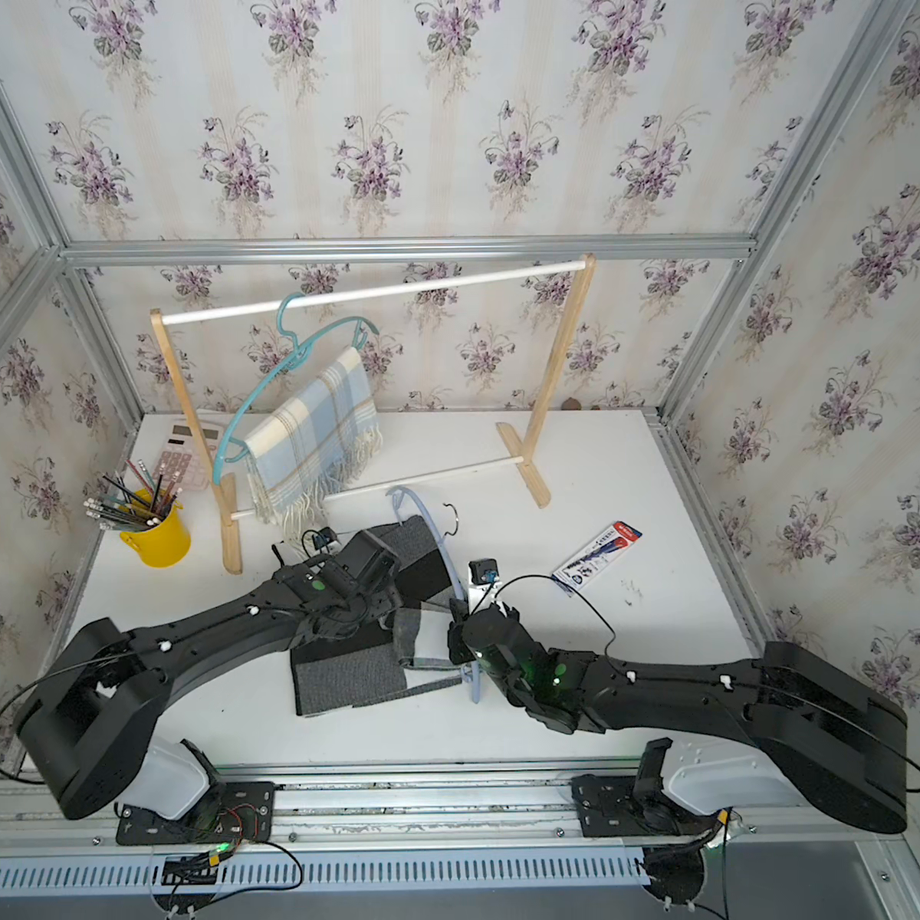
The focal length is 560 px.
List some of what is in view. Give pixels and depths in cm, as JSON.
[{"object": "blue cream plaid scarf", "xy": [320, 448], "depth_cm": 91.5}, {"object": "yellow pen cup", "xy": [165, 543], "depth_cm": 92.6}, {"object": "wooden clothes rack", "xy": [528, 461], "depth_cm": 112.9}, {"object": "red white blister package", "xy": [619, 537], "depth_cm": 101.0}]
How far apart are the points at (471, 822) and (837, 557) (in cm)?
66.9
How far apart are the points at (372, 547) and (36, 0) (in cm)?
82.4
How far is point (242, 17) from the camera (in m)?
0.74
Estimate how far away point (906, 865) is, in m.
0.72
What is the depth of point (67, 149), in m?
0.85
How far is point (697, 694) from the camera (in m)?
0.50
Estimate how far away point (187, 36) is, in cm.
75.6
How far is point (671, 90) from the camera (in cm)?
81.5
